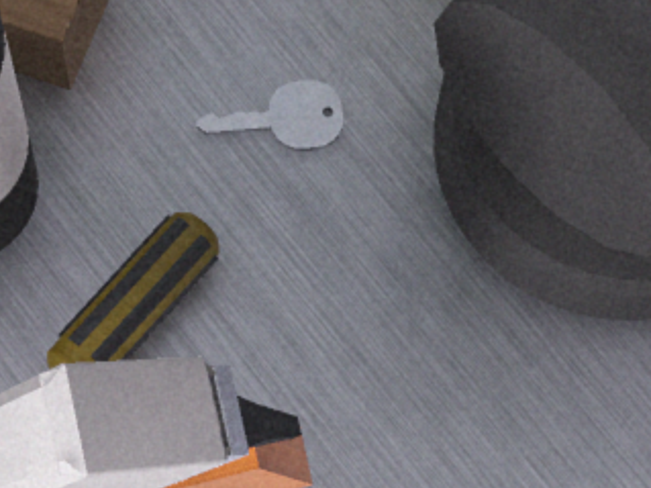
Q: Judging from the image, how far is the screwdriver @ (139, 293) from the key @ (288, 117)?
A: 9.2 cm
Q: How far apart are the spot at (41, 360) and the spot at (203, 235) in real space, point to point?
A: 7.2 cm
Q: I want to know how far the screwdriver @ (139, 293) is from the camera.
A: 73.7 cm
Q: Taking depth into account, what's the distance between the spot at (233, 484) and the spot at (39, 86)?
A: 24.7 cm
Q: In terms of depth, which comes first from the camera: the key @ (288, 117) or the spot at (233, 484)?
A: The spot at (233, 484)
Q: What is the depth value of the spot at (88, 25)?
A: 78.0 cm
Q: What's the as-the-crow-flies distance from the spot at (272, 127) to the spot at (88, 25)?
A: 7.6 cm
